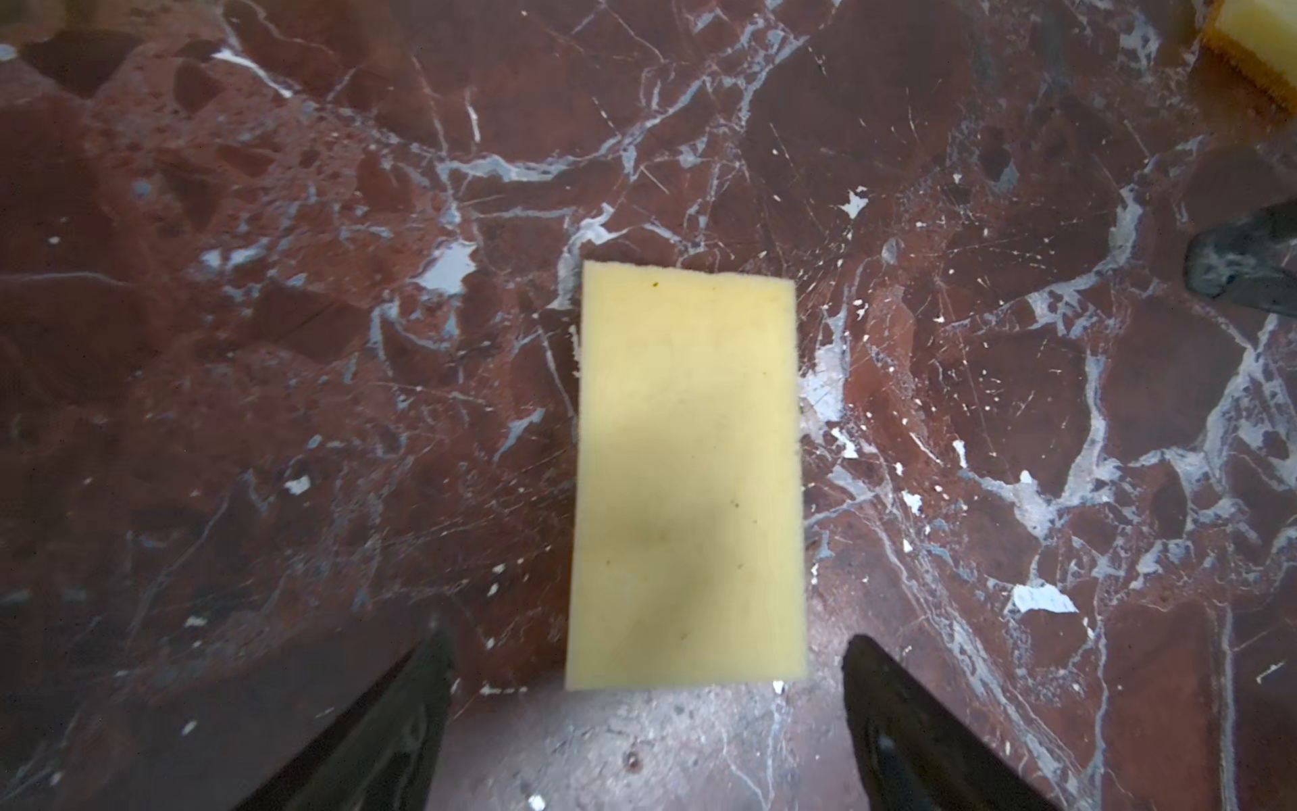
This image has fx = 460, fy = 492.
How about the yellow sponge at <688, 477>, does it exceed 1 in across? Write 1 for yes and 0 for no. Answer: 1
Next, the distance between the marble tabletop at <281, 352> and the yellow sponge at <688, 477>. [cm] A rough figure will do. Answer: Somewhere around 13 cm.
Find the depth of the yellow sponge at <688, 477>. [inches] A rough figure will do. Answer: Around 5 in.
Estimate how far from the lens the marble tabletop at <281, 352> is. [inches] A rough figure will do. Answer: That's 6 in.
